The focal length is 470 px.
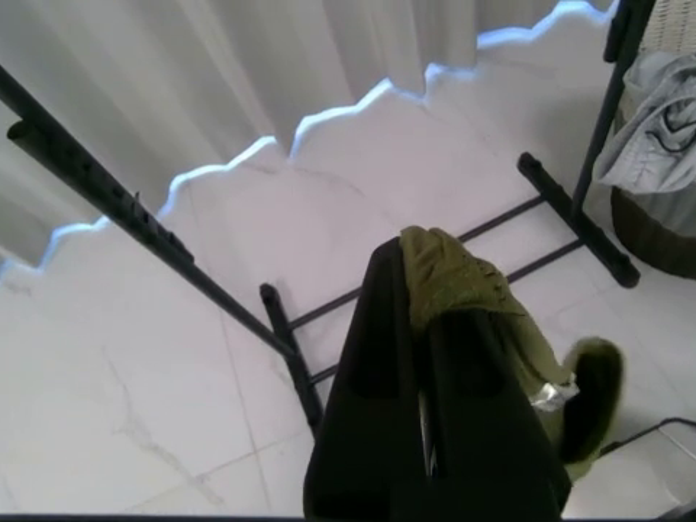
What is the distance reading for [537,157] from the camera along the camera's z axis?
1.173 m

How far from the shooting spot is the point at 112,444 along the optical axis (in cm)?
107.1

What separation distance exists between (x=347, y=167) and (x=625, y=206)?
696 millimetres

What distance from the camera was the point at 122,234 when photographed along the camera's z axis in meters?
1.374

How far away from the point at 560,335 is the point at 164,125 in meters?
1.106

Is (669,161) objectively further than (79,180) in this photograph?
Yes

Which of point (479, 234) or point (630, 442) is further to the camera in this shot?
point (479, 234)

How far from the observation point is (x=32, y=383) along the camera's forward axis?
3.929 feet

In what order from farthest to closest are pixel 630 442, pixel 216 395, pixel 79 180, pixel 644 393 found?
pixel 216 395, pixel 644 393, pixel 630 442, pixel 79 180

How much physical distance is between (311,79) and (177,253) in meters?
0.825

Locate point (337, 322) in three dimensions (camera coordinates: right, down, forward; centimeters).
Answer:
(-2.1, 14.2, 107.9)

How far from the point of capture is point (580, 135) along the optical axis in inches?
46.10

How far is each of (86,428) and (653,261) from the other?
1.322 meters

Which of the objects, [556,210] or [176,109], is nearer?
[556,210]

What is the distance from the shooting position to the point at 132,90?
116.0 cm

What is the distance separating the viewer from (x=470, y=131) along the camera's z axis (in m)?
1.264

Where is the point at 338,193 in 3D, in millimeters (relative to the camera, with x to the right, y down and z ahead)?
(-21, -181, 1266)

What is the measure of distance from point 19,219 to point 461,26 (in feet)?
4.363

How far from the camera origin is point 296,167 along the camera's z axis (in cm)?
134.4

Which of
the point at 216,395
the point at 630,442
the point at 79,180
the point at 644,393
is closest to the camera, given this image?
the point at 79,180

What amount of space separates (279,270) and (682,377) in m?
0.899

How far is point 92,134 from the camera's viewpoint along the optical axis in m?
1.154

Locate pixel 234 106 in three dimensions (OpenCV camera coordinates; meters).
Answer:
(-0.305, -0.418, 1.279)
